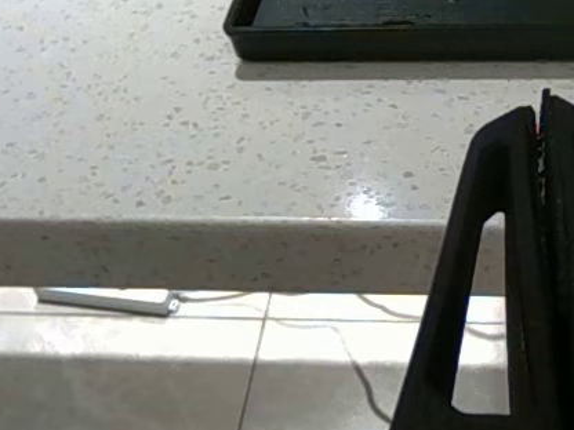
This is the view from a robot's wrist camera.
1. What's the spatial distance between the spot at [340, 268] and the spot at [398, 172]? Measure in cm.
Around 3.9 cm.
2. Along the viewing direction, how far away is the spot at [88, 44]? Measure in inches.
About 15.7 in from the camera.
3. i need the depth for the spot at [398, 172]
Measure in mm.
The camera is 313 mm from the spot at [398, 172].
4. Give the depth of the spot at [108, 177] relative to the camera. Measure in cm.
33.7 cm from the camera.
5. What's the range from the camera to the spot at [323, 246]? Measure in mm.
Roughly 305 mm from the viewpoint.
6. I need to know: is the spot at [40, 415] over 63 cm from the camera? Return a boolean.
True
